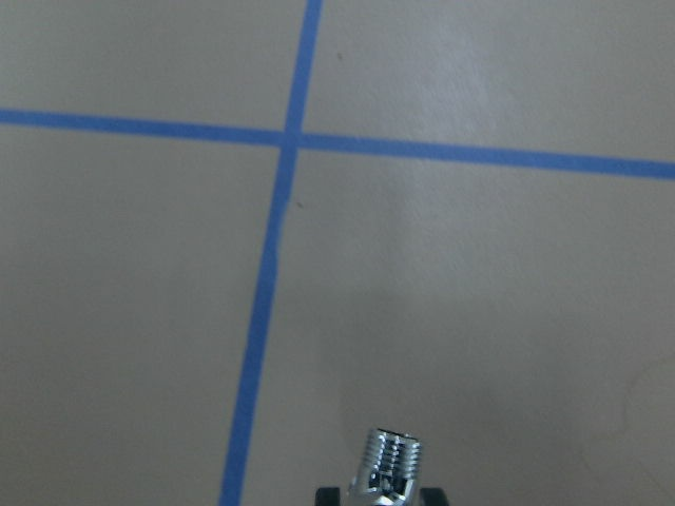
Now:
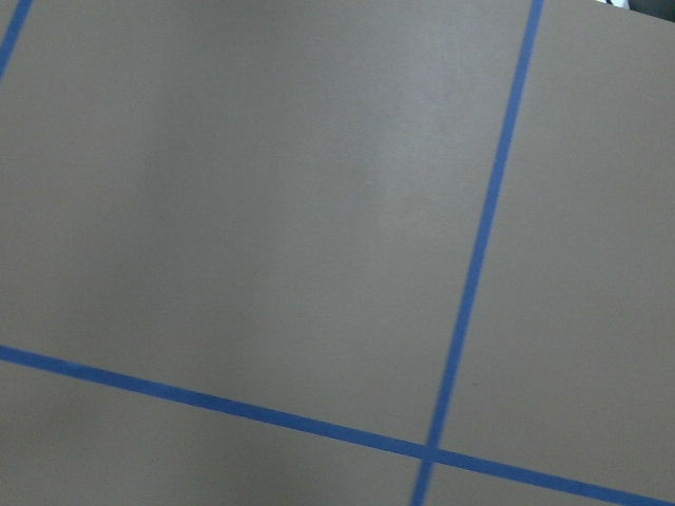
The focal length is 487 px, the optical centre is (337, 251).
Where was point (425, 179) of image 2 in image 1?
out of view
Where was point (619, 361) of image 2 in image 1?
out of view
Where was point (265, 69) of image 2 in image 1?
out of view
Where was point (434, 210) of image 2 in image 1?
out of view
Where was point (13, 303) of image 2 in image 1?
out of view
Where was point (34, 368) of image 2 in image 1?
out of view
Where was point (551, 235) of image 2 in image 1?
out of view
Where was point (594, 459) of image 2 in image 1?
out of view
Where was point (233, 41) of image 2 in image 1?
out of view
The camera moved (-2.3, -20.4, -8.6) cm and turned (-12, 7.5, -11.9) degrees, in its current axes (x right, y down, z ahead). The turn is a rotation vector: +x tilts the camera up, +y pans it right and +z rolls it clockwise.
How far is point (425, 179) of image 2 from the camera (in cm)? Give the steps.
In image 1: out of view, so can't triangulate
Depth by eye ~ 38.6 cm
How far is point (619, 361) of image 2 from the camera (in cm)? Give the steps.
In image 1: out of view, so can't triangulate
Depth by eye ~ 38.5 cm
